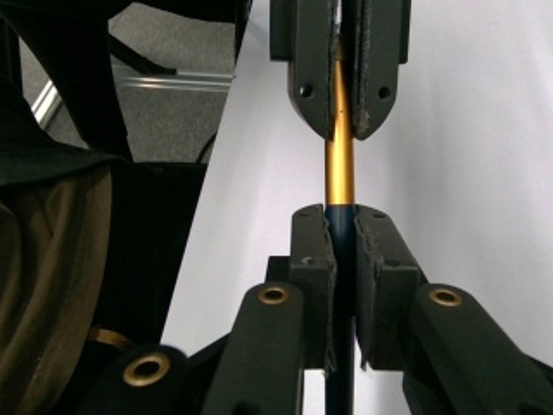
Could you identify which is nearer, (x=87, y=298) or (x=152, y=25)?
(x=87, y=298)

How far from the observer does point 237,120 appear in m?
0.27

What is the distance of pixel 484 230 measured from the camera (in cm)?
20.8

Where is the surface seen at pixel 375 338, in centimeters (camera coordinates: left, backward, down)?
(-2.0, -7.6, 2.7)

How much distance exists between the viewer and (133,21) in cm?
141.4

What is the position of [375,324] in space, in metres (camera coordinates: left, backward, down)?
(-0.020, -0.075, 0.024)

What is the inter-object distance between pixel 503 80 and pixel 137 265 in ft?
1.10

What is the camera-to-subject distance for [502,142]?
23.8cm

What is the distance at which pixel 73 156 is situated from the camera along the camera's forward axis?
36.5cm

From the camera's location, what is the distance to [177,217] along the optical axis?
1.266ft

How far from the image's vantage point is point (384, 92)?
3.33 inches

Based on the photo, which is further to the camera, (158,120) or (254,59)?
(158,120)

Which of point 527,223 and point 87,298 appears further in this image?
point 87,298

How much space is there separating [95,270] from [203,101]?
37.68 inches

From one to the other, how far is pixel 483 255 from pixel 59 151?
37.2cm

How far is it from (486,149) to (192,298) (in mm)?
204

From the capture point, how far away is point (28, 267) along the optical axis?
29.4 cm
